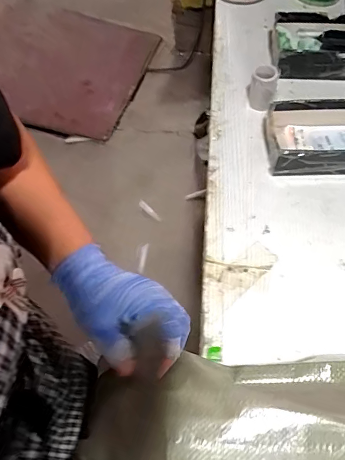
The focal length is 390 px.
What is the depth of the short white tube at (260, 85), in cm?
64.7
